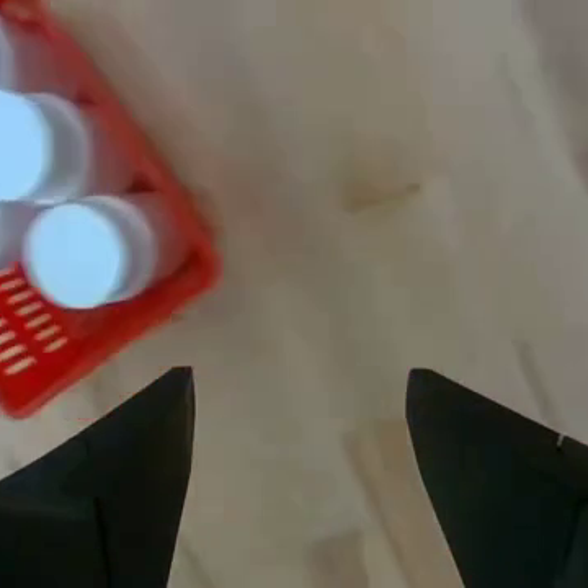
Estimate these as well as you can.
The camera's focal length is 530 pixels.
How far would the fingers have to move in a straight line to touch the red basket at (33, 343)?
My estimate: 6.4 inches.
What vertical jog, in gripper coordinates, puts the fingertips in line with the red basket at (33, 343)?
It's 1.7 inches down.
